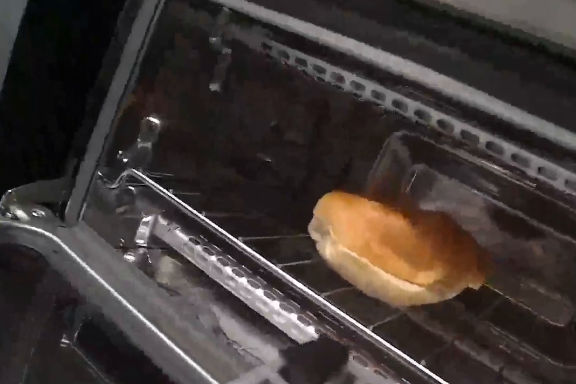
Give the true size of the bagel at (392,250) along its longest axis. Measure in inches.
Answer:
3.8 in
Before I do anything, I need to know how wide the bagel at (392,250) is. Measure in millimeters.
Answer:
47 mm
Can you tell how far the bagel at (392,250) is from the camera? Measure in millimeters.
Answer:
252 mm
